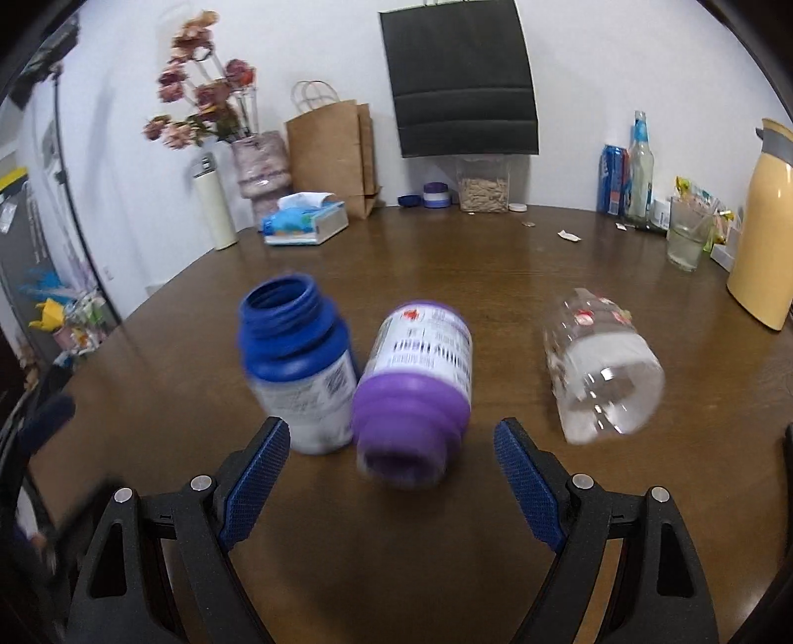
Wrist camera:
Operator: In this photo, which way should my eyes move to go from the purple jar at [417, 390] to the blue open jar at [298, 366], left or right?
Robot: left
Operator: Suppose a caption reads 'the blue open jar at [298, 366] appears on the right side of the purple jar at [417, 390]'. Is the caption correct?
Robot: no
